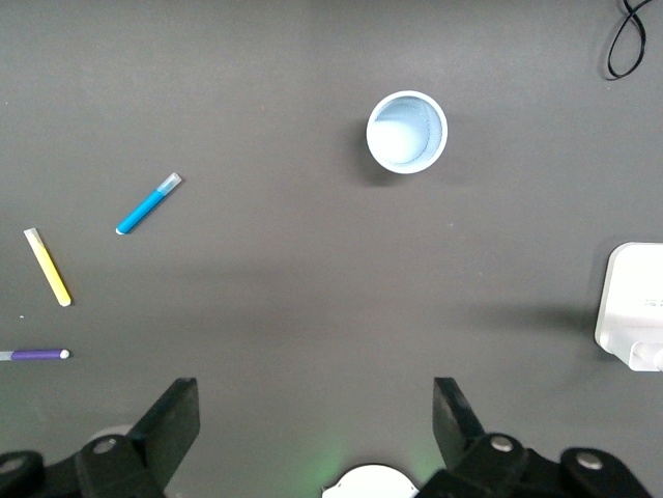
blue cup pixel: column 406, row 132
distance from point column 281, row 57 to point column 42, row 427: 77.9 cm.
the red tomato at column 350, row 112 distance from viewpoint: No red tomato visible.
